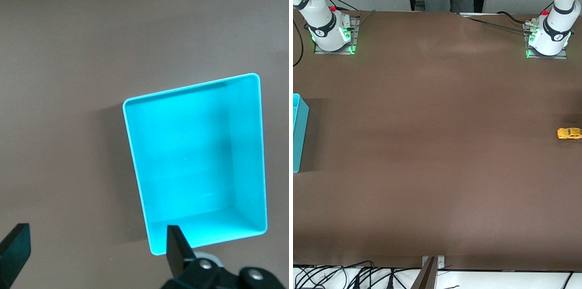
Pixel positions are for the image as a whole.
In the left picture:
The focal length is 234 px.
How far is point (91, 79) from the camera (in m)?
0.484
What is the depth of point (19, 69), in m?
0.475
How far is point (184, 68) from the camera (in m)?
0.485
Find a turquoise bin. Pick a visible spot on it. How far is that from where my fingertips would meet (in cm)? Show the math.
Where the fingertips would meet: pixel (100, 230), depth ≈ 16.4 cm
Turquoise bin: pixel (186, 156), depth ≈ 52.8 cm
Forward = object depth - fingertip depth = 52.8 - 16.4 = 36.4 cm
Right of the fingertips ≈ 17.1 cm
Down from the fingertips ≈ -3.4 cm
Straight-line distance = sqrt(forward^2 + right^2 + down^2) = sqrt(36.4^2 + 17.1^2 + (-3.4)^2) = 40.4 cm
